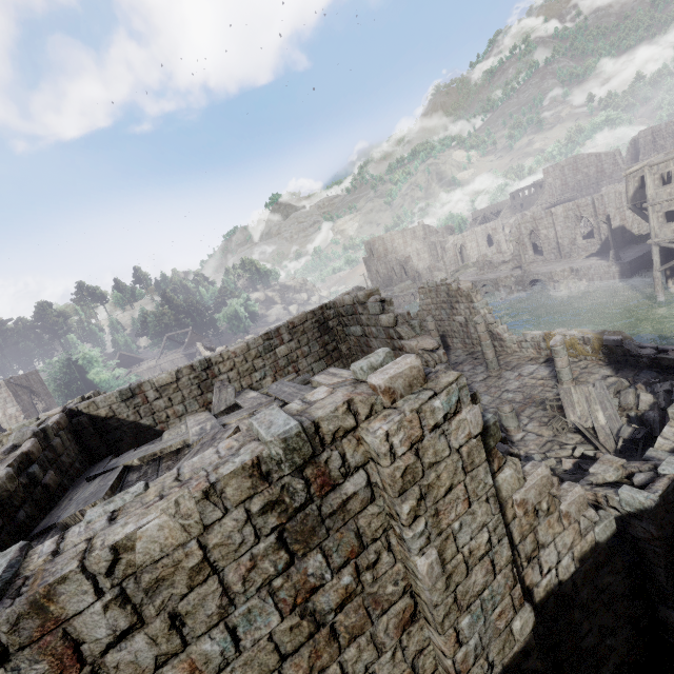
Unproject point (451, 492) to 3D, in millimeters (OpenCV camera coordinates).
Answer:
(1242, 1688, 3662)

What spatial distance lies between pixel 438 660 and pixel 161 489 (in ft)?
12.8

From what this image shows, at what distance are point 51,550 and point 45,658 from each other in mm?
717

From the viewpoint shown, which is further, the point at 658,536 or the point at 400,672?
the point at 658,536

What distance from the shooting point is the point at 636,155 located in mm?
56250

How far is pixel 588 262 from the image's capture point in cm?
3769

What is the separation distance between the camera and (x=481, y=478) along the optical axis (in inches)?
153

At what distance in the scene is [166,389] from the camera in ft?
37.4

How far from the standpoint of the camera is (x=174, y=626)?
109 inches

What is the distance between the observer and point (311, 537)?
129 inches

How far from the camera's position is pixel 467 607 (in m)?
3.84

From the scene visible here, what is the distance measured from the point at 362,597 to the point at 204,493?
7.01 feet

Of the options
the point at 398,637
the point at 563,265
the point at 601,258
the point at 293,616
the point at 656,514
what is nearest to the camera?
the point at 293,616

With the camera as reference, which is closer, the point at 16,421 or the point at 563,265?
the point at 16,421

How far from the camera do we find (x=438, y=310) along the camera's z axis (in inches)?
916

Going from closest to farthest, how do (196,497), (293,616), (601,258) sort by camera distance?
(196,497) < (293,616) < (601,258)

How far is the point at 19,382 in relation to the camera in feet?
89.5

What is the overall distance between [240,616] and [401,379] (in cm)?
263

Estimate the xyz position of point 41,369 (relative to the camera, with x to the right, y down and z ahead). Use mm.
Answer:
(-35172, 3824, 40125)

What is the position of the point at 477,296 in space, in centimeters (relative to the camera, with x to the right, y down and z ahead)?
(847, -244, 2031)

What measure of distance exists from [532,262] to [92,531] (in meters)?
54.6

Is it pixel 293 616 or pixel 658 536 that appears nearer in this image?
pixel 293 616

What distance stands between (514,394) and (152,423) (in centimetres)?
1494
